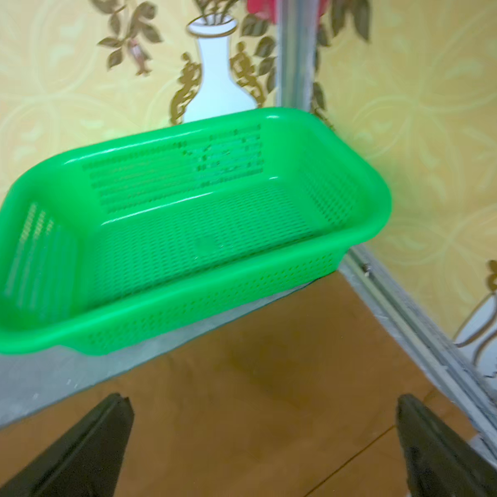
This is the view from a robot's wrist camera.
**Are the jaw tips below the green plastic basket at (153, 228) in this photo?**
Yes.

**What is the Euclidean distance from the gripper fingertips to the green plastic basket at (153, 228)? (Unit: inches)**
The gap between the jaw tips and the green plastic basket is about 13.6 inches.

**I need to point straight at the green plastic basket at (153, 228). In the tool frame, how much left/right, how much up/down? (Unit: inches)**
To line the gripper up with the green plastic basket at (153, 228) in its own frame, it should move 5.7 inches to the left and 2.6 inches down.

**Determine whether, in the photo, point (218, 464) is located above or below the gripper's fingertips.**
Point (218, 464) appears below the gripper's fingertips in the photo.

